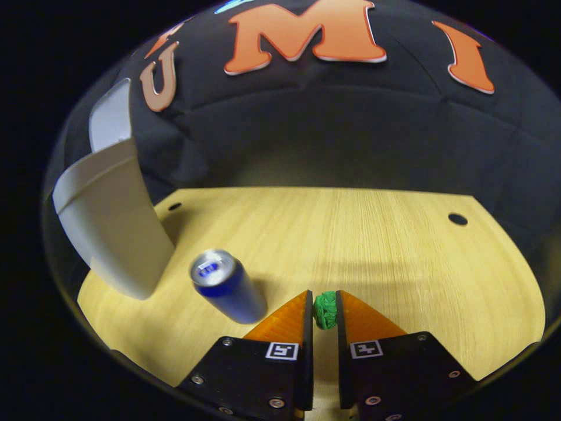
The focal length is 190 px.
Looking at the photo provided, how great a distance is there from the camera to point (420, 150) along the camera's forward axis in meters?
0.32

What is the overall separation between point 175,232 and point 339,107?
0.52 metres

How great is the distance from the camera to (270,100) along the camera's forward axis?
36.0 cm

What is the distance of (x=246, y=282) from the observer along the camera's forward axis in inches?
7.05

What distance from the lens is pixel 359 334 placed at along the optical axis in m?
0.07

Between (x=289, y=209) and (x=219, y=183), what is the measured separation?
0.30 metres

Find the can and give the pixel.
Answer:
(227, 286)

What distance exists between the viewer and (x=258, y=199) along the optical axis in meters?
0.50

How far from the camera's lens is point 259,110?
1.272 feet

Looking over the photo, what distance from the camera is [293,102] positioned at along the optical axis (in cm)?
35.1

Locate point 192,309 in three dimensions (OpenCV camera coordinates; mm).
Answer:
(-151, 173, 235)

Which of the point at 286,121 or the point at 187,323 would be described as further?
the point at 286,121

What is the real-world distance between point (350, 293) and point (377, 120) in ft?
1.26

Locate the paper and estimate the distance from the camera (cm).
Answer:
[326, 310], 11.0 cm

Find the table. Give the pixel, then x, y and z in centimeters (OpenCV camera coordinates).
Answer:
(386, 245), at (18.5, 7.1, 28.4)

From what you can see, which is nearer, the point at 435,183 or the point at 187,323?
the point at 187,323

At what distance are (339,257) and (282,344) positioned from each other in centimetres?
24.4

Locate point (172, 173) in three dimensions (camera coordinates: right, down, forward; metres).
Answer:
(-0.441, -0.163, 0.641)

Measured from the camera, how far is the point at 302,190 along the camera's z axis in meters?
0.50

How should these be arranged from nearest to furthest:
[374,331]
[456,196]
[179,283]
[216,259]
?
1. [374,331]
2. [216,259]
3. [179,283]
4. [456,196]
